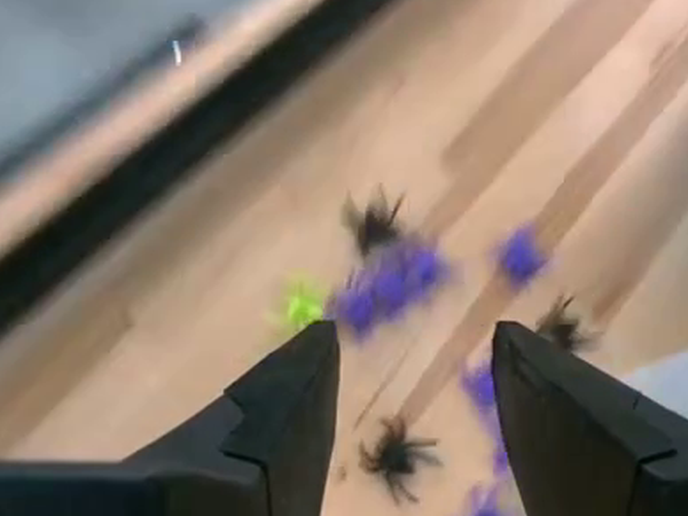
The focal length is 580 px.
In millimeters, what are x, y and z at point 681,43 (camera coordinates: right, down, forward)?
(195, -124, 319)

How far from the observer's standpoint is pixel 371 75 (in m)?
0.274

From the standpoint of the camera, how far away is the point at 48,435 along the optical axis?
0.697 ft

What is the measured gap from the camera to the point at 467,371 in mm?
248

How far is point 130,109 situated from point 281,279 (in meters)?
0.093

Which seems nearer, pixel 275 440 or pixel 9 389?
pixel 275 440

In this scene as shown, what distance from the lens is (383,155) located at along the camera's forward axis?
266 mm

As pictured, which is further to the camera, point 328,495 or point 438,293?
point 438,293

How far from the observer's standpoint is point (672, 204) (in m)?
0.291

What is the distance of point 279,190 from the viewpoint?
0.825 ft

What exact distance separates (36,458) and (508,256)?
0.681 ft

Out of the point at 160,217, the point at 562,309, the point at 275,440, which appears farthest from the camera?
the point at 562,309

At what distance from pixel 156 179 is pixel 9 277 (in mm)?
64

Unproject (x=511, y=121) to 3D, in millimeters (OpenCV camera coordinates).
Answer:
(84, -69, 284)

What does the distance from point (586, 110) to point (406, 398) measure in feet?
0.583

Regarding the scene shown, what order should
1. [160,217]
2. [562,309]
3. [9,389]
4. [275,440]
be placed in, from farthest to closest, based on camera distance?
1. [562,309]
2. [160,217]
3. [9,389]
4. [275,440]

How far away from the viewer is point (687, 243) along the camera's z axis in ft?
0.943

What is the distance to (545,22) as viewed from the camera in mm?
303

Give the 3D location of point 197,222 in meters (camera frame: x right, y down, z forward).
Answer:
(-0.060, -0.015, 0.241)

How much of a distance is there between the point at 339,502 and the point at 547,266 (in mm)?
141

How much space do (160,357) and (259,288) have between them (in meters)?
0.047

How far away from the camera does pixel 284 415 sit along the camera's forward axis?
0.068m
